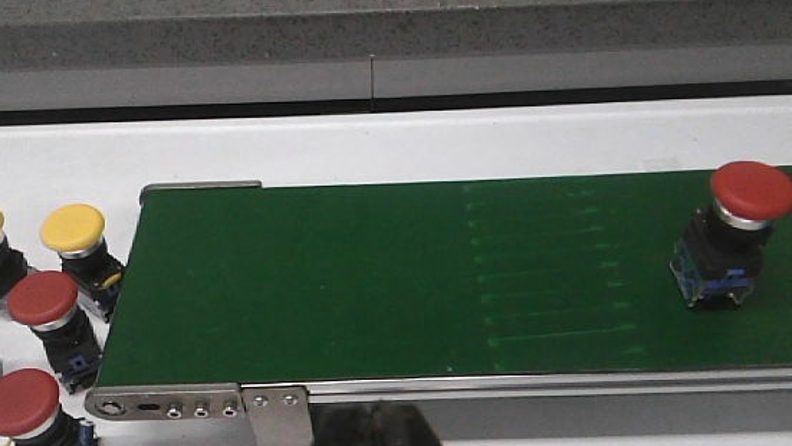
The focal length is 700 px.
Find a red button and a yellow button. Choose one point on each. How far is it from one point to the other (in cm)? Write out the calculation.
Red button: at (755, 190), depth ≈ 34.0 cm
Yellow button: at (74, 226), depth ≈ 43.2 cm
Gap in the image plane ≈ 36.5 cm
Depth gap = 43.2 − 34.0 = 9.2 cm
Distance = √(gap in the image plane² + depth gap²) = √(36.5² + 9.2²) = 37.6 cm
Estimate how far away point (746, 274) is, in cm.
36.2
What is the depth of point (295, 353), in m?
0.376
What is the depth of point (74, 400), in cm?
44.3
